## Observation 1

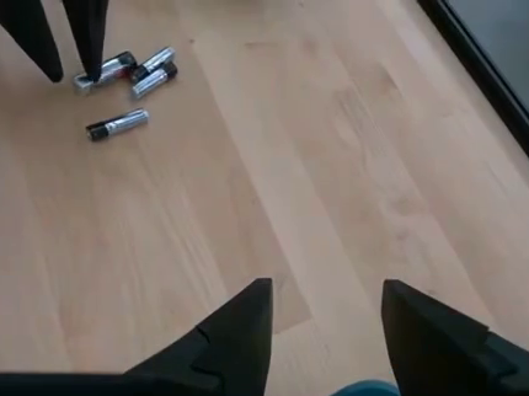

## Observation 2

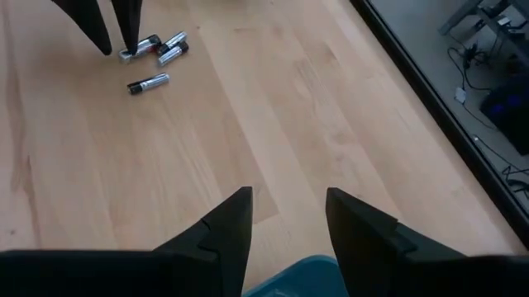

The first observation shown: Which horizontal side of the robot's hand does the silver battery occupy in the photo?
left
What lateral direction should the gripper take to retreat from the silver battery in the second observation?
right
